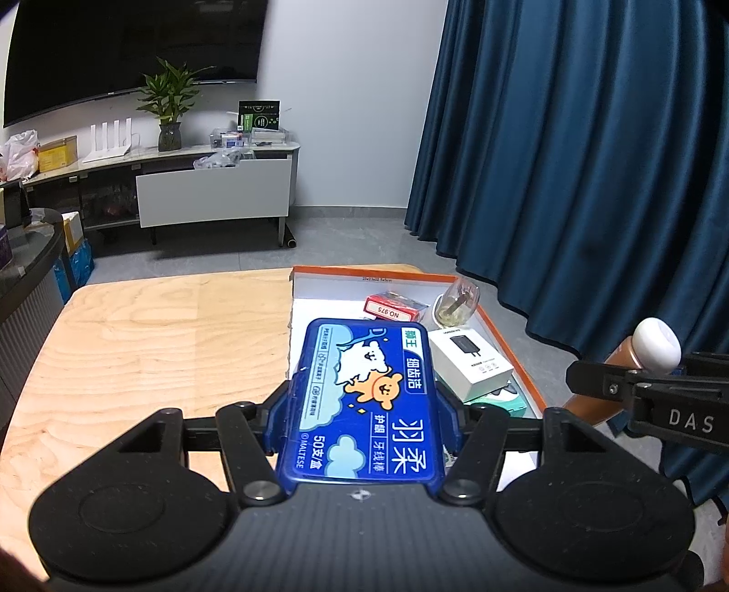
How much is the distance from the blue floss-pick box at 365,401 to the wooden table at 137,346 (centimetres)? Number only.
33.3
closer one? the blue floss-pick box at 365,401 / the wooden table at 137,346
blue floss-pick box
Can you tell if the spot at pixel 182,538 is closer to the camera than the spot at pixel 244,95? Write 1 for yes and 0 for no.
1
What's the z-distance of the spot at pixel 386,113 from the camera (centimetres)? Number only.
158.5
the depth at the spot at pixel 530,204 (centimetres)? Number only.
115.4
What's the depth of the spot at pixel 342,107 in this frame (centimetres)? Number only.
151.1
